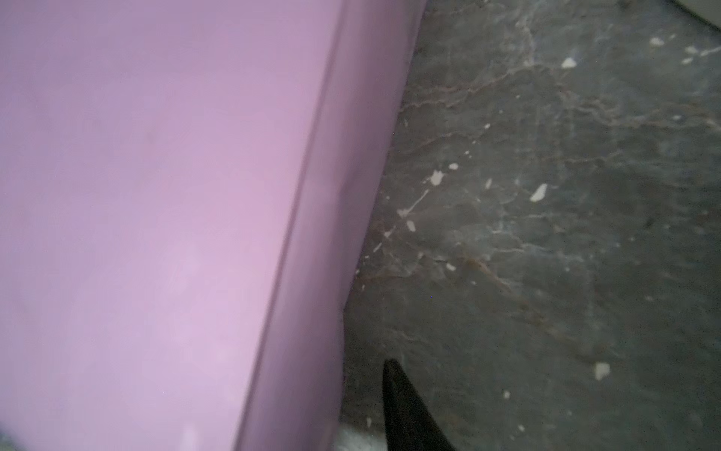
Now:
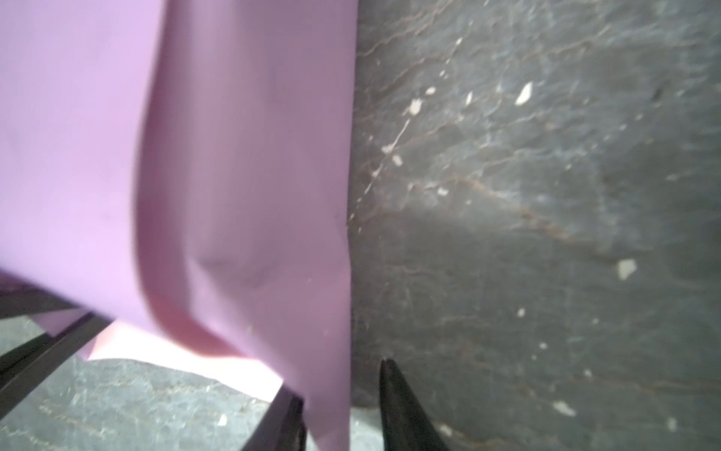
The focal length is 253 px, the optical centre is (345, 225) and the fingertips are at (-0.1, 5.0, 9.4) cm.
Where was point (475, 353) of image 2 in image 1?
[459, 426]
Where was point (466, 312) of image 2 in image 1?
[457, 386]
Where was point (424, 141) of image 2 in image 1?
[440, 214]
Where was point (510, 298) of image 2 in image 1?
[498, 380]
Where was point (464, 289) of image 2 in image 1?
[457, 364]
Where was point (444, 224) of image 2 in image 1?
[447, 299]
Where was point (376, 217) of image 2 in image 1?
[381, 278]
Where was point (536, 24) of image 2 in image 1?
[559, 131]
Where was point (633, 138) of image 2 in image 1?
[624, 257]
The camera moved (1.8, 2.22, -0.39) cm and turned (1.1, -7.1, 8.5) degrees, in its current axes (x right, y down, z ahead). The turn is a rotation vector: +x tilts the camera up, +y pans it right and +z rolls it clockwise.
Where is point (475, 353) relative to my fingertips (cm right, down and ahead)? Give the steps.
In image 1: (459, 426)
Lens distortion: small
With the camera's turn undone = (459, 426) rotated by (-1.1, 7.1, -8.5) degrees = (534, 426)
Shift in y = 426 - 353 = 73 px
Pixels from centre = 426 - 225 = 201 px
Depth = (focal length · move down - pixels from centre · move ahead) / shift = (253 · 2.22 - 201 · (-0.39)) / 73 = (561.66 - (-78.39)) / 73 = 640.05 / 73 = 8.8 cm
Right of the camera ≈ 4.5 cm
Down from the camera ≈ 4.1 cm
Offset = (right, down, depth) - fingertips = (4.5, 4.1, 8.8) - (-0.1, 5.0, 9.4) = (4.6, -0.9, -0.6) cm
Would the fingertips close on that exact spot? maybe
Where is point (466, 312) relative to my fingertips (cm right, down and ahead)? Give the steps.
In image 1: (457, 386)
Lens distortion: small
With the camera's turn undone = (457, 386) rotated by (-1.1, 7.1, -8.5) degrees = (524, 383)
Shift in y = 383 - 312 = 71 px
Pixels from centre = 383 - 225 = 158 px
Depth = (focal length · move down - pixels from centre · move ahead) / shift = (253 · 2.22 - 158 · (-0.39)) / 71 = (561.66 - (-61.62)) / 71 = 623.28 / 71 = 8.8 cm
Right of the camera ≈ 4.2 cm
Down from the camera ≈ 2.8 cm
Offset = (right, down, depth) - fingertips = (4.2, 2.8, 8.8) - (-0.1, 5.0, 9.4) = (4.3, -2.2, -0.6) cm
Would the fingertips close on that exact spot? no
